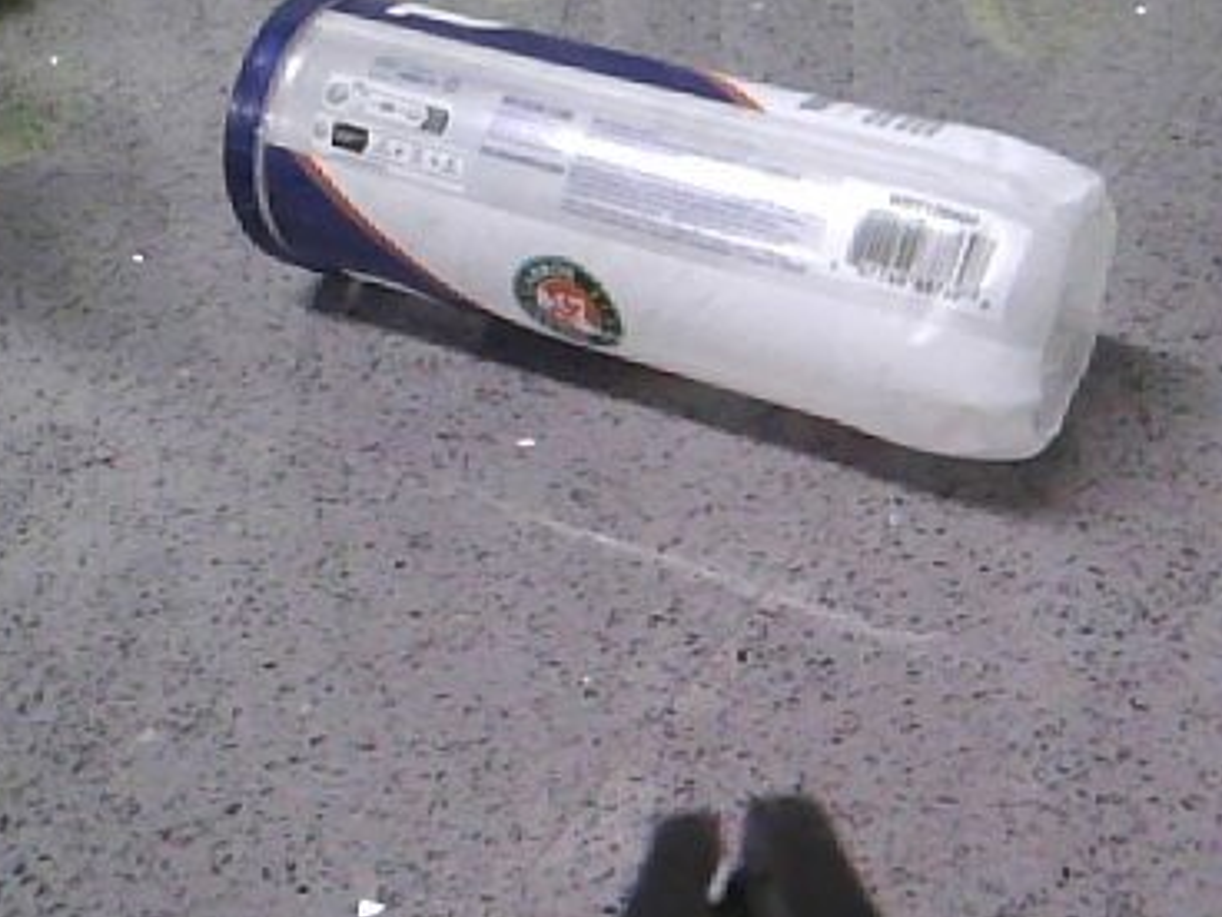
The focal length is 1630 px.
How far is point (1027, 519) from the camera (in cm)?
38.1
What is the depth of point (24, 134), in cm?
52.0
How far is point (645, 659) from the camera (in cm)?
35.3
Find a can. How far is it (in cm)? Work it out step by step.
Pixel: (685, 224)
Edges: (237, 80), (1097, 333)
Span in the image = √((1097 − 237)² + (333 − 80)²) = 896 px
Physical span ≈ 22.1 cm
Distance from the camera = focal length × physical span / span in the image = 1630 × 22.1 / 896 = 40.2 cm
